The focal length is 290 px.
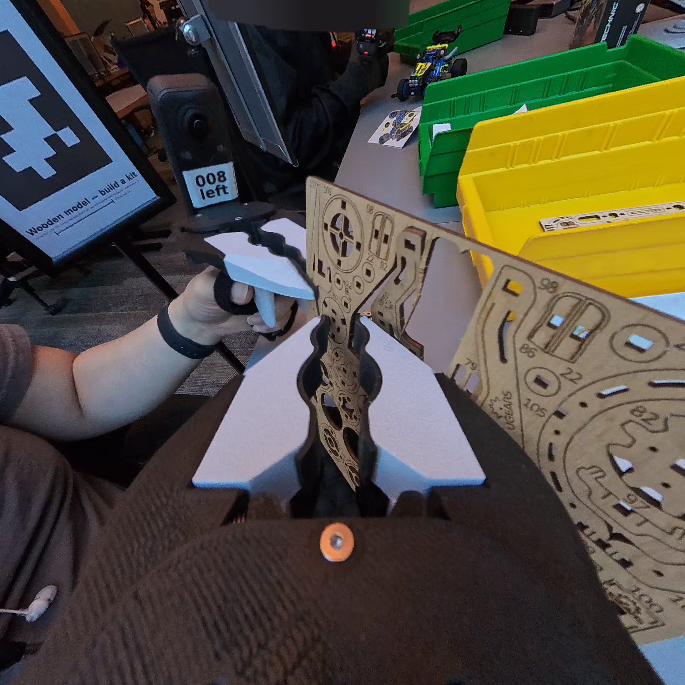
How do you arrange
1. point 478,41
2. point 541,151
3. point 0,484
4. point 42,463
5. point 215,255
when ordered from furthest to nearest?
point 478,41 → point 541,151 → point 42,463 → point 0,484 → point 215,255

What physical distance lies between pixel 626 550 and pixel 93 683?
0.411 ft

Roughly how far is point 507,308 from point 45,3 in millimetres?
6584

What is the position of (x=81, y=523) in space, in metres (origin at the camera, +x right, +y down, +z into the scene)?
(-0.254, 0.176, 0.279)

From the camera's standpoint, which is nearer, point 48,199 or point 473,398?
point 473,398

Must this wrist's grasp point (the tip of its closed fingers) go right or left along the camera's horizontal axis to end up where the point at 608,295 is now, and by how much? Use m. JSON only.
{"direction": "right", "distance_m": 0.063}

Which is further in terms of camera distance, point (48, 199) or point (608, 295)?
point (48, 199)

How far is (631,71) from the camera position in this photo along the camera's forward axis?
39.8 cm

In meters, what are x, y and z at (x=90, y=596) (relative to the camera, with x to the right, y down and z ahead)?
(-0.041, 0.042, 0.047)

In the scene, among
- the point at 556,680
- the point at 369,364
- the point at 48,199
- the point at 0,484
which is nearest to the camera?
the point at 556,680

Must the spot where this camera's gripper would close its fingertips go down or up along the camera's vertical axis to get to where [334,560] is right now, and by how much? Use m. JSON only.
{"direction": "down", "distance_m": 0.051}

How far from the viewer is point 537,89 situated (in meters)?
0.447

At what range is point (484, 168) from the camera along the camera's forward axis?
340 mm

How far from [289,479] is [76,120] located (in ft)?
2.042

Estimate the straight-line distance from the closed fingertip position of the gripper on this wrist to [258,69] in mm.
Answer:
369

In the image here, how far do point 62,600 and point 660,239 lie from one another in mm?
519

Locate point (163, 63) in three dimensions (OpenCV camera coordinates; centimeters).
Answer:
(-46.6, -72.5, 74.8)

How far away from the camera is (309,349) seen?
10.7 cm

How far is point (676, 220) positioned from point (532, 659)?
0.254 metres

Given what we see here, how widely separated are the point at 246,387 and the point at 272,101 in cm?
42.0

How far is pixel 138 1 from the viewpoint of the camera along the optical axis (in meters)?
3.971

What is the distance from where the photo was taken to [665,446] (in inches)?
2.64

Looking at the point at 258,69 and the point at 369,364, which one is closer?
the point at 369,364

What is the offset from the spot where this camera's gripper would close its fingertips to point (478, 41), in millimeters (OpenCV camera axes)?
(417, -910, 727)

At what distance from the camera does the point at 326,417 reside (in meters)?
0.191

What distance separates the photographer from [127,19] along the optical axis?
3889 mm

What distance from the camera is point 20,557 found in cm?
23.4
